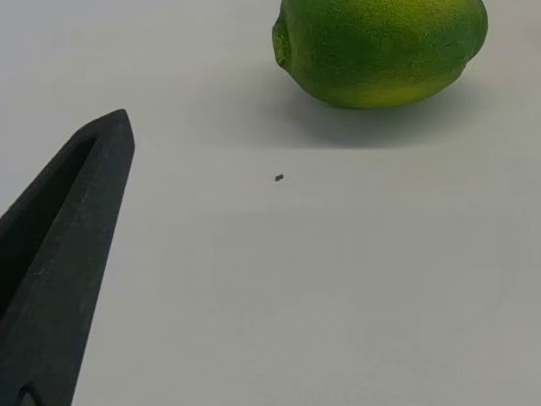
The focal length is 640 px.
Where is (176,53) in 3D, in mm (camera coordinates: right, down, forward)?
(-46, -75, 317)

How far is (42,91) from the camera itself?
0.301m

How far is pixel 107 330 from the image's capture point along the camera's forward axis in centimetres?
20.6

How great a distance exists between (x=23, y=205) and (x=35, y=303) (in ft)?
0.062

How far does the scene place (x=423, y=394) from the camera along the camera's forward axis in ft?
0.594

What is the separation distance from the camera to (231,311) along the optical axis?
0.680 ft

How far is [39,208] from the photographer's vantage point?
9.6 cm

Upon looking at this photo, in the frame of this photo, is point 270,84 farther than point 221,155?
Yes

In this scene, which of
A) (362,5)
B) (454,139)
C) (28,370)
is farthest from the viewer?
(454,139)

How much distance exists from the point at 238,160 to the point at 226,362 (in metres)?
0.090

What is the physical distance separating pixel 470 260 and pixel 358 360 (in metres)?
0.055

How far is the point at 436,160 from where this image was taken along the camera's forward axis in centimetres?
24.8

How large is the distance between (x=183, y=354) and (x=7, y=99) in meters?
0.166

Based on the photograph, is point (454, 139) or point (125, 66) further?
point (125, 66)

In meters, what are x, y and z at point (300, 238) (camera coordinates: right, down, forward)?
(0.011, 0.012, 0.226)

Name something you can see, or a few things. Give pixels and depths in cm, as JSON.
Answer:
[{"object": "green lime-like fruit", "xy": [379, 25], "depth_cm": 22.9}]

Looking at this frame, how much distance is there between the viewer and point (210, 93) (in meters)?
0.290

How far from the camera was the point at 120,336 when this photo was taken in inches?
8.03
